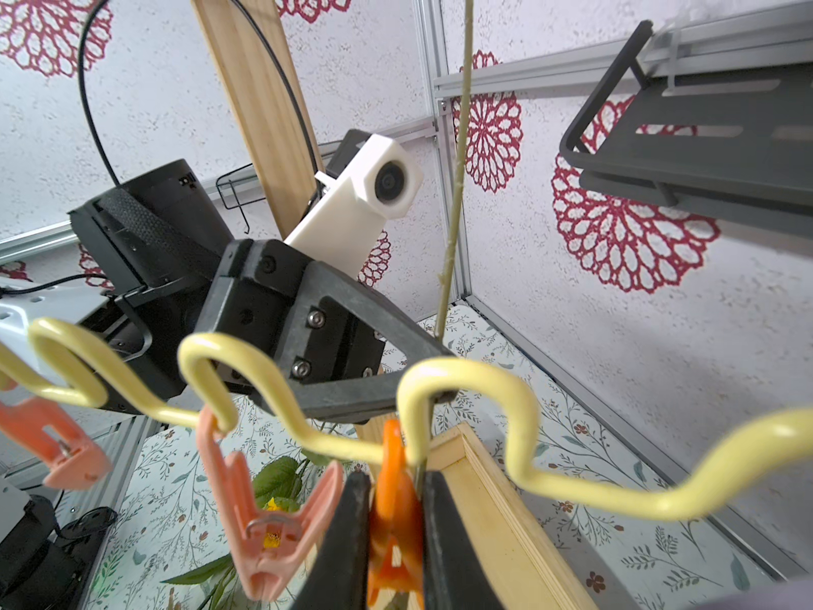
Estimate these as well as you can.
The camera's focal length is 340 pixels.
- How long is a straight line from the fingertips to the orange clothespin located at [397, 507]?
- 0.017 m
